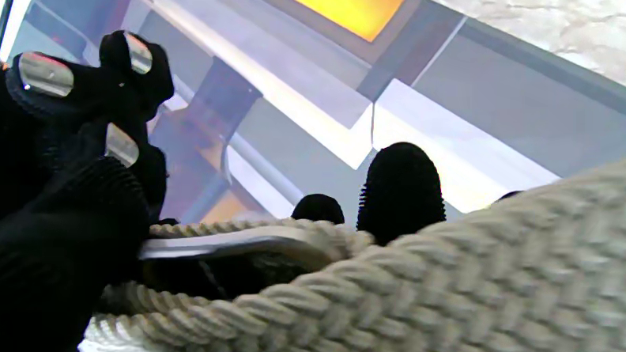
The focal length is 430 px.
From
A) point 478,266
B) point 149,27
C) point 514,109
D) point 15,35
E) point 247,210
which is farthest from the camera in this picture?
point 15,35

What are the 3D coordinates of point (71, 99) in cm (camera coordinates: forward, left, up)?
(12.4, 6.8, 2.1)

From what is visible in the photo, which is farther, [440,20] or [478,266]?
[440,20]

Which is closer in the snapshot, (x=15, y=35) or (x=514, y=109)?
(x=514, y=109)

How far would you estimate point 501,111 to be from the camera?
0.407 metres

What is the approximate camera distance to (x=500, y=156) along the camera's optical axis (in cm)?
39.3

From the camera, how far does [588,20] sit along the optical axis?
11.71 inches

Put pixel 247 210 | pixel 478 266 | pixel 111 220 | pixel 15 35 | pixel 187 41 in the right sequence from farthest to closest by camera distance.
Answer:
pixel 15 35 → pixel 187 41 → pixel 247 210 → pixel 111 220 → pixel 478 266

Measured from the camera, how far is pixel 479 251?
5.9cm

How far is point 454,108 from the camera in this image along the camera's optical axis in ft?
1.407

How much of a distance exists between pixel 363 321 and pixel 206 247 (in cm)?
3.7

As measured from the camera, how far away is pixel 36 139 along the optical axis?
15.6cm

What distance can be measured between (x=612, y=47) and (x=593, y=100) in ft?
0.228

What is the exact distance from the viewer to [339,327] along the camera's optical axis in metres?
0.063

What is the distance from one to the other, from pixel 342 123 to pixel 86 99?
0.376 m

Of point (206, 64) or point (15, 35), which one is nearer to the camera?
point (206, 64)

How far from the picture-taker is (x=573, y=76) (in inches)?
15.21

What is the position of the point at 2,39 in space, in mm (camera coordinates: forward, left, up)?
(946, 657, 286)

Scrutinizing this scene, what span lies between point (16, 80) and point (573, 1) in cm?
30.5

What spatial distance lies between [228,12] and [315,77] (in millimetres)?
199

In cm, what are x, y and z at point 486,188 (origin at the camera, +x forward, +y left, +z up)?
(38.9, -15.5, -1.2)

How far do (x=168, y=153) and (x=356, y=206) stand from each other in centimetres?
32.1

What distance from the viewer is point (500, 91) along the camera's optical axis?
413 millimetres
